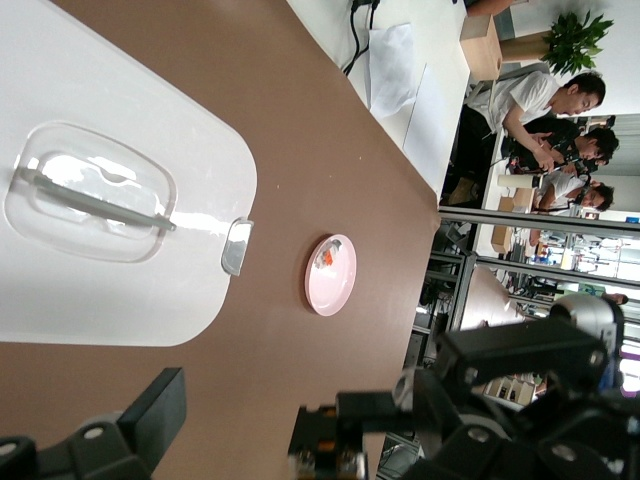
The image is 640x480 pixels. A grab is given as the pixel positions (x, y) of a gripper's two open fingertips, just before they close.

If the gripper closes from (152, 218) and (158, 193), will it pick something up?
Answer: No

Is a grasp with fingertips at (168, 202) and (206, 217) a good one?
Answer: No

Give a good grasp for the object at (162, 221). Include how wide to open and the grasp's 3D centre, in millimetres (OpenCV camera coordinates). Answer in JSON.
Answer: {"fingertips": [[153, 234], [159, 209]], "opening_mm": 23, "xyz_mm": [-149, -20, 346]}

